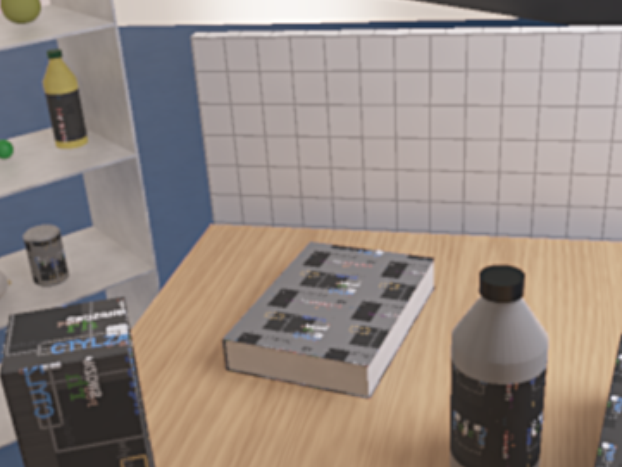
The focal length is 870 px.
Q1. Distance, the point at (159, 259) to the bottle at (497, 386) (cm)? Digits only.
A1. 194.7

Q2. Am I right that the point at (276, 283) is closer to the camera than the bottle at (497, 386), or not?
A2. no

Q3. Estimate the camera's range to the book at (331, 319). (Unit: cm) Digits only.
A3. 77.9

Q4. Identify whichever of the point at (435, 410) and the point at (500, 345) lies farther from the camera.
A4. point at (435, 410)

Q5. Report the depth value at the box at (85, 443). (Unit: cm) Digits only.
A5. 50.9

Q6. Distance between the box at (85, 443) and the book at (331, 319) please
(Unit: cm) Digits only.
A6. 31.4

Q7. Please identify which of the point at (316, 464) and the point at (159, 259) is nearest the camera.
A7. point at (316, 464)

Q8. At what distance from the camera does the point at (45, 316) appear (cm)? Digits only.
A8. 53.2

